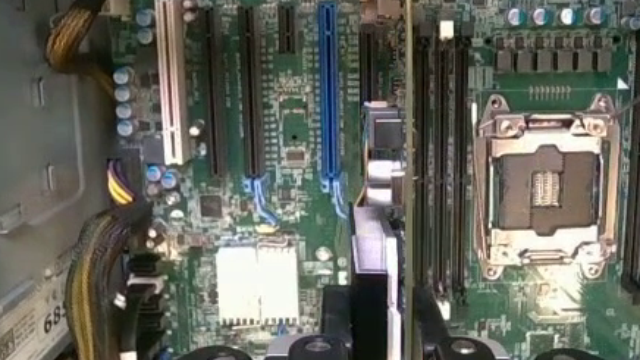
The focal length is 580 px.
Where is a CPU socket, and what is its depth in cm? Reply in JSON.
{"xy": [546, 166], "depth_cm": 30.7}
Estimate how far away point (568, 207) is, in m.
0.311
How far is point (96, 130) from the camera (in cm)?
29.8
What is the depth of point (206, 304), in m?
0.328
